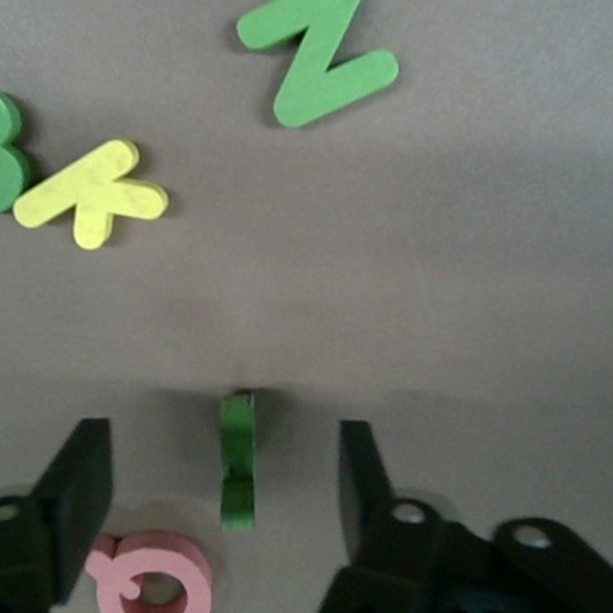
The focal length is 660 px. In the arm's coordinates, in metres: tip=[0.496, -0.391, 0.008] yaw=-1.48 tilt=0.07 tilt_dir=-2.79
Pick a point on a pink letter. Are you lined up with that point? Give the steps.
Pink letter: pixel (154, 581)
Where the gripper would land: (222, 475)
Offset right in the picture ≈ -0.021 m
Offset up in the picture ≈ -0.041 m
Picture right, in the arm's axes = (cos(yaw), sin(yaw)) = (cos(-1.48), sin(-1.48)) = (0.091, -0.996)
Picture up, in the arm's axes = (-sin(yaw), cos(yaw)) = (0.996, 0.091)
Move = offset right · picture right + offset up · picture up = -0.021 · (0.091, -0.996) + (-0.041) · (0.996, 0.091) = (-0.043, 0.017) m
Goal = tip + move = (0.496, -0.391) + (-0.043, 0.017) = (0.453, -0.374) m
Length of the move = √((-0.043)² + 0.017²) = 0.046 m
Lined up (within 0.02 m)? 0.046 ≥ 0.02, so no
